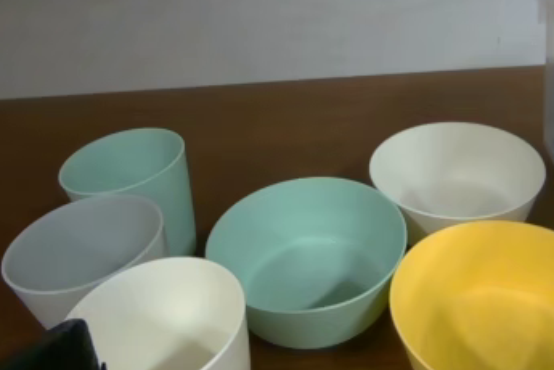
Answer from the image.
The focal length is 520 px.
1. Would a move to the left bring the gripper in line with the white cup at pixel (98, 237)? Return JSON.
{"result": true}
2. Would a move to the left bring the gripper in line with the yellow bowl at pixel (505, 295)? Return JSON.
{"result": false}
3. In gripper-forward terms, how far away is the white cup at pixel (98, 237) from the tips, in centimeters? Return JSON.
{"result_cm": 17.8}
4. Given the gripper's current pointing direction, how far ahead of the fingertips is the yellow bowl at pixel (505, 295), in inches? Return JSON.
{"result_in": 6.9}
